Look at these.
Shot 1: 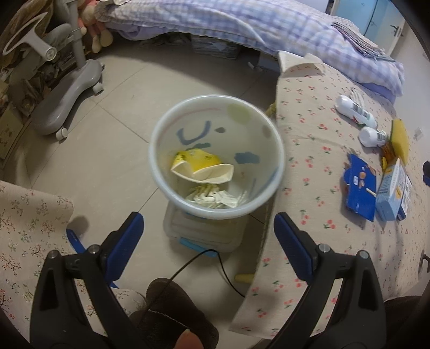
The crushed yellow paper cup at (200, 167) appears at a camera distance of 13.2 in.
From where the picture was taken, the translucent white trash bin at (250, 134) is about 11.0 in away.
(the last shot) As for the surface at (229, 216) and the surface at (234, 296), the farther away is the surface at (234, 296).
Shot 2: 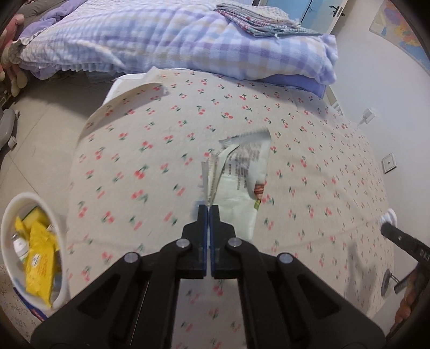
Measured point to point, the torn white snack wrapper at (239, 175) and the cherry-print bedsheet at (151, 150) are 4.6 in apart.
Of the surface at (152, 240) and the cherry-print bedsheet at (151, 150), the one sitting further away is the cherry-print bedsheet at (151, 150).
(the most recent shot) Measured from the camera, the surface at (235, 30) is 9.5 in away.
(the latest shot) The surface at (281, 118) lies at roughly 10.7 in from the camera.
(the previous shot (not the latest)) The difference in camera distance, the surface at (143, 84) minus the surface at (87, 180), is 7.8 in.
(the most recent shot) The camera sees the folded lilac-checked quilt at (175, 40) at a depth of 11.0 in.
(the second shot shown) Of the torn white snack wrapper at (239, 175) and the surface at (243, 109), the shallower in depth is the torn white snack wrapper at (239, 175).
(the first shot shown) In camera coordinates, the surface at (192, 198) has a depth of 13.3 in.
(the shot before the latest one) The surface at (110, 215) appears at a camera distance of 18.2 in.
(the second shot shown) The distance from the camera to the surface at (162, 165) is 7.5 in.
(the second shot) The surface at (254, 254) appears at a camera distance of 2.7 in.
